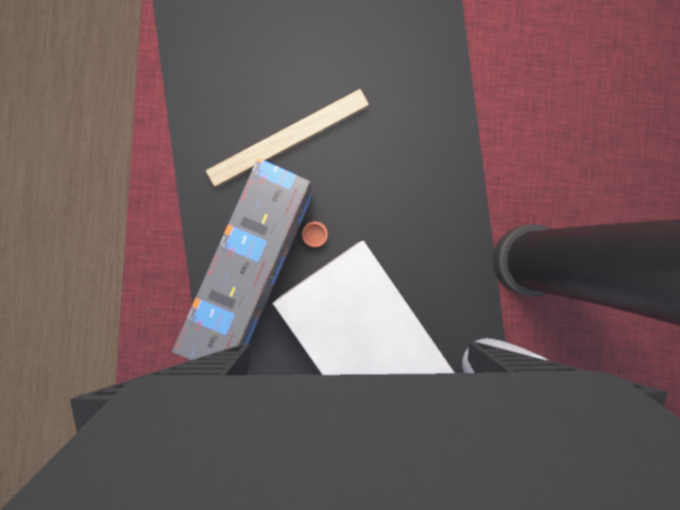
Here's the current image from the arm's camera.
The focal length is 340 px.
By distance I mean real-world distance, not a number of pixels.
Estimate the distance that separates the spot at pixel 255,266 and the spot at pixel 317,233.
4.2in
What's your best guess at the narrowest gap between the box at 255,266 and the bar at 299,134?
0.7in
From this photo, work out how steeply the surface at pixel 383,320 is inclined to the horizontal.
0°
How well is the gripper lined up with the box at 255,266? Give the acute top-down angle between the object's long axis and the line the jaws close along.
66°
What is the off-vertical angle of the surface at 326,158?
90°
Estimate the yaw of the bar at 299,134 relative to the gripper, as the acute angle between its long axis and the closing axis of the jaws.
29°
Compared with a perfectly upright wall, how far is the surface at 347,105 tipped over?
90°
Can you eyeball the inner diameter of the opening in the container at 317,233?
1.0in
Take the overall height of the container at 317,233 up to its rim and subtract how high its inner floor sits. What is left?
0.5in
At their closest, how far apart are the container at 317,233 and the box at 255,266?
0.3in
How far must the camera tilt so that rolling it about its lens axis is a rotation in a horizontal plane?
3°
